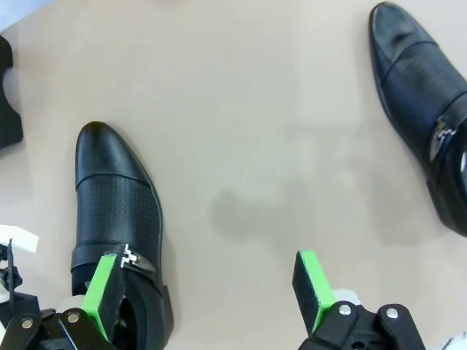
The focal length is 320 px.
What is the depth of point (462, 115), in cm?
21.6
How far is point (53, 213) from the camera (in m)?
0.392
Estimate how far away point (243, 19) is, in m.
0.343
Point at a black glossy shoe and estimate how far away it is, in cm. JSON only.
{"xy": [120, 214], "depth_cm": 32.0}
